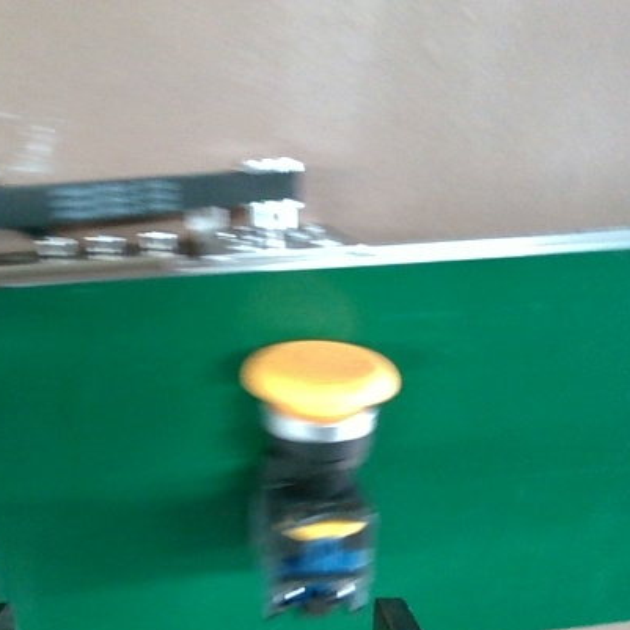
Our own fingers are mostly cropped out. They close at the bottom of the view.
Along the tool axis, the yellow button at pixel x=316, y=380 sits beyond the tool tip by 0.014 metres.
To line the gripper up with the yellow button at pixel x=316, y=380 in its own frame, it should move 0.033 metres to the right and 0.062 metres up.
